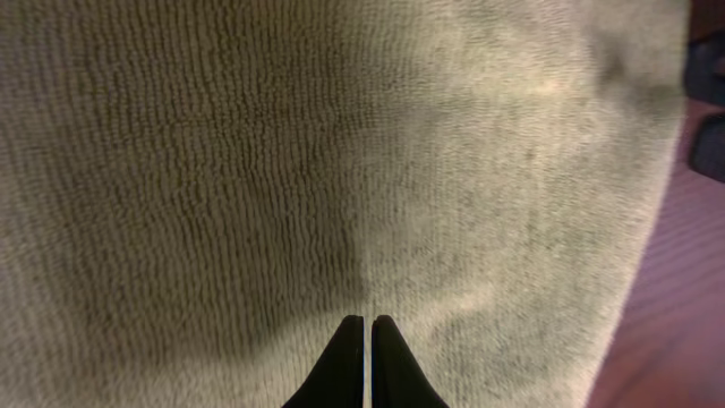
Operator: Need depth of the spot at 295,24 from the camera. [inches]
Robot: 3.6 in
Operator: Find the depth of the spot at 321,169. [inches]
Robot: 3.9 in
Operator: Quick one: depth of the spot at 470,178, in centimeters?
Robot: 11.8 cm
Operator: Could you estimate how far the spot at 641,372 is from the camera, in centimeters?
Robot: 17.5 cm
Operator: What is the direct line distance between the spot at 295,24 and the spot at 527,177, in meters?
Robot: 0.089 m
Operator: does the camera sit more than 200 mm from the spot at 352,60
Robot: nope
